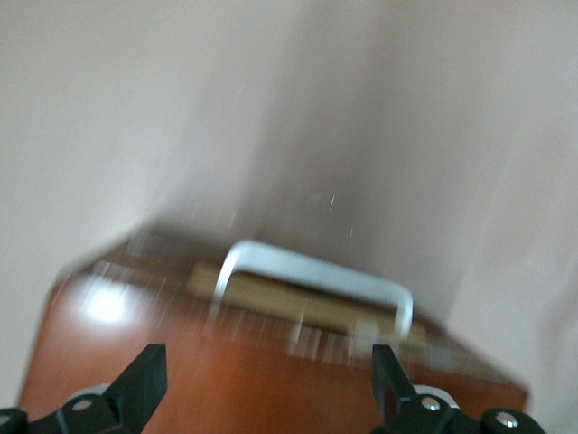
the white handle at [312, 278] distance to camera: 29cm.
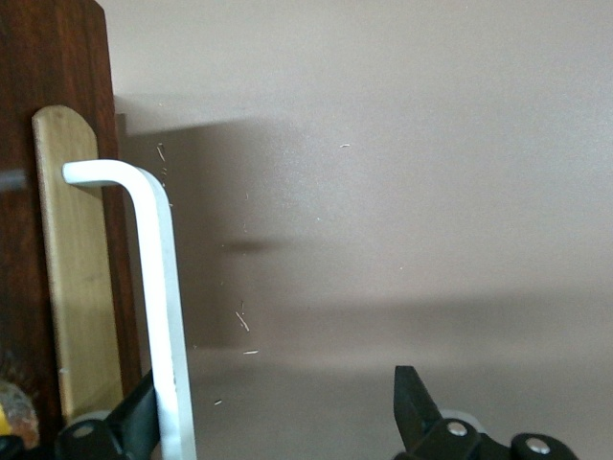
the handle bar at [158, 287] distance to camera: 12cm.
